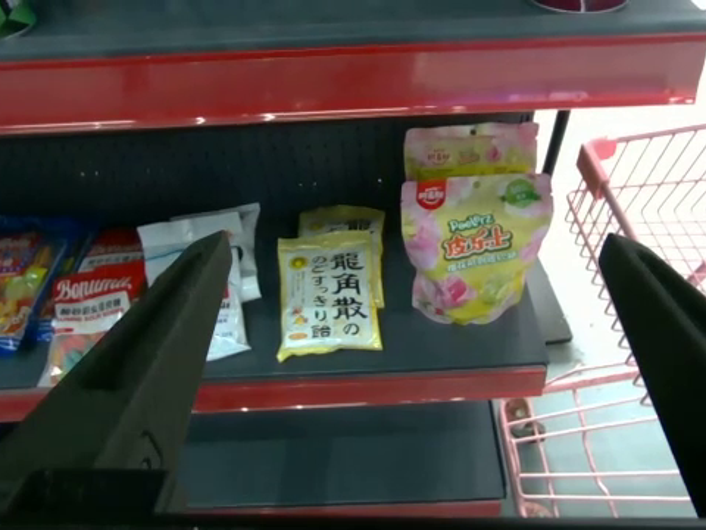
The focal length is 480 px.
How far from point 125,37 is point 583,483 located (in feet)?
3.728

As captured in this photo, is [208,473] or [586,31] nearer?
[586,31]

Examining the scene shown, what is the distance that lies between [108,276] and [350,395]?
37.2 centimetres

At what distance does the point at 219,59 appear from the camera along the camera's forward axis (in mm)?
277

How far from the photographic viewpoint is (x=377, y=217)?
741 mm

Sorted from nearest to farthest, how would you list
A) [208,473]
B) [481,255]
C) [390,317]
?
[481,255], [390,317], [208,473]

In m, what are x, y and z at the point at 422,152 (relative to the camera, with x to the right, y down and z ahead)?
(0.086, -0.141, 0.599)

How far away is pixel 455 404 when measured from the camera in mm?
1008

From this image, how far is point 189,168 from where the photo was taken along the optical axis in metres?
0.734

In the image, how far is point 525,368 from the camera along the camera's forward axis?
23.88 inches

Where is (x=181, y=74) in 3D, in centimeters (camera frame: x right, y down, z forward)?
(-10.0, -11.0, 28.0)

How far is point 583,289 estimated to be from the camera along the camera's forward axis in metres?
1.323

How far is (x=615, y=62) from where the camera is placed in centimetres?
27.5

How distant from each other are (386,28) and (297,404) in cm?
46.9

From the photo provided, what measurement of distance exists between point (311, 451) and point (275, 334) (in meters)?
0.420

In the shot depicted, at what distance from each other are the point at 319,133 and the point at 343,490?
657 mm

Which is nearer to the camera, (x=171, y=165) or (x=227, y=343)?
(x=227, y=343)

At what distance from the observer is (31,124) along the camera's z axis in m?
0.290

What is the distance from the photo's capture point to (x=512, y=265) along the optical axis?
0.585 metres

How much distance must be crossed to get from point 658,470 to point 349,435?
2.285 ft

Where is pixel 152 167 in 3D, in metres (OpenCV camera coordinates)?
(-0.303, -0.147, 0.731)

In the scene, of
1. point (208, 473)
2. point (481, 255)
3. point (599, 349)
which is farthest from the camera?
point (599, 349)

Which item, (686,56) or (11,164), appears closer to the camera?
(686,56)
